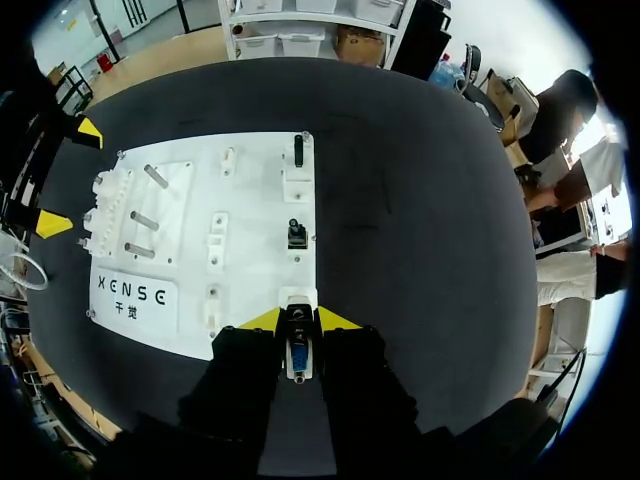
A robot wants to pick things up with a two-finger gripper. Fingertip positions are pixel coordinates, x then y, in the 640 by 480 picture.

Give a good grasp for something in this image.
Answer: [[279, 160], [314, 155]]

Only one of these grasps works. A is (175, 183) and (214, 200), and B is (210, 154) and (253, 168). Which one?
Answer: B

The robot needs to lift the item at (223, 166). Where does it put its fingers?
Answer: [[217, 158], [243, 166]]

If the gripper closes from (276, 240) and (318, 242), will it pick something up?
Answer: Yes

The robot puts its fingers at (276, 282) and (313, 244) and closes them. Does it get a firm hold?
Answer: No

